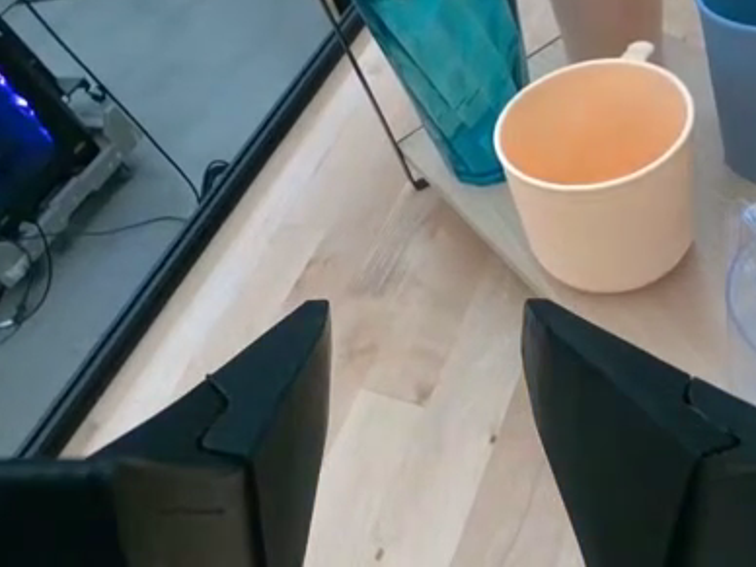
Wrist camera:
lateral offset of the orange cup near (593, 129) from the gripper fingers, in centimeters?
10.1 cm right to line up with the orange cup near (593, 129).
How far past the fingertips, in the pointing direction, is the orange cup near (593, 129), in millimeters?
220 mm more.
